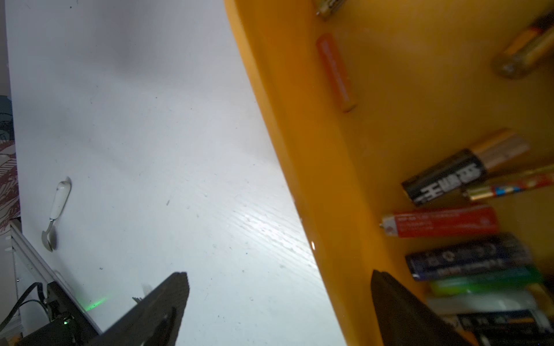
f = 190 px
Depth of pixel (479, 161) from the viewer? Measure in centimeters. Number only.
9.4

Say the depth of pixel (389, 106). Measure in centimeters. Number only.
11.2

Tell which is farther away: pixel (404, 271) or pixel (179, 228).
pixel (179, 228)

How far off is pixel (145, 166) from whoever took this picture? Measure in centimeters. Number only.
21.1

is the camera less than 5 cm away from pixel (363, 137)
No.

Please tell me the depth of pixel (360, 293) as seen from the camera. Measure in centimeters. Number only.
8.9

